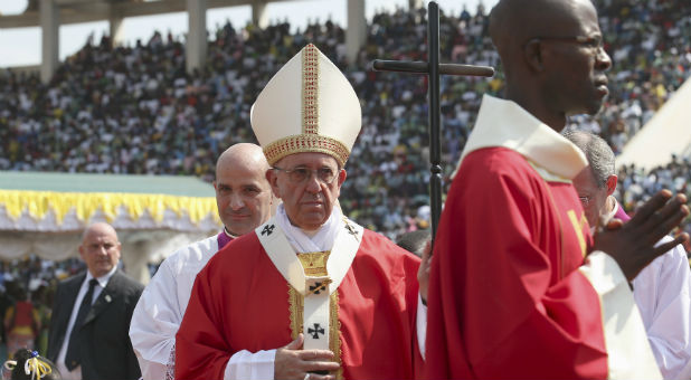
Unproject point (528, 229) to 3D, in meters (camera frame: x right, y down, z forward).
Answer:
(0.41, 0.09, 4.37)

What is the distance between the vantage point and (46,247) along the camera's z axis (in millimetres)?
28328

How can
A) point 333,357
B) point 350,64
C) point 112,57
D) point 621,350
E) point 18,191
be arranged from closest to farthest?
point 621,350, point 333,357, point 18,191, point 350,64, point 112,57

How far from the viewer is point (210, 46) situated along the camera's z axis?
60.8 metres

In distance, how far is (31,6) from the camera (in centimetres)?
6919

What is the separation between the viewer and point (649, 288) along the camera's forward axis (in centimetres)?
715

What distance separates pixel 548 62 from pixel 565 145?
215mm

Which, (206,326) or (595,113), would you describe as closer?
(595,113)

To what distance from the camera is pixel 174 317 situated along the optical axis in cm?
815

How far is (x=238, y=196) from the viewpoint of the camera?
8.59 m

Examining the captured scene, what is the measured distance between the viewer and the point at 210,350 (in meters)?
6.26

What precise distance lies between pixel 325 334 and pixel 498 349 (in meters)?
2.17

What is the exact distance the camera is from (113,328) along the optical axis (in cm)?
1311

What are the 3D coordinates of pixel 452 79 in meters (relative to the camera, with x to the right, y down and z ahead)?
(2.51, -2.59, 46.19)

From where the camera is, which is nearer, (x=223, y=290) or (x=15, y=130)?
(x=223, y=290)

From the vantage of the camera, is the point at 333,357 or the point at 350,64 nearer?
the point at 333,357

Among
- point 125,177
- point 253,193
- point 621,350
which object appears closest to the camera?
point 621,350

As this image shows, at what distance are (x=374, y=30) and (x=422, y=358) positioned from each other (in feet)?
160

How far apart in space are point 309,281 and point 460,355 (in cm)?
208

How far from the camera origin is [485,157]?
4.61m

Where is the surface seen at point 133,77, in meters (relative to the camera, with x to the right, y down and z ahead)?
(-6.57, -3.49, 60.87)

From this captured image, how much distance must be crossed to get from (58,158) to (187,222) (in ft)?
90.1

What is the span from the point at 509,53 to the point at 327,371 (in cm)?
169
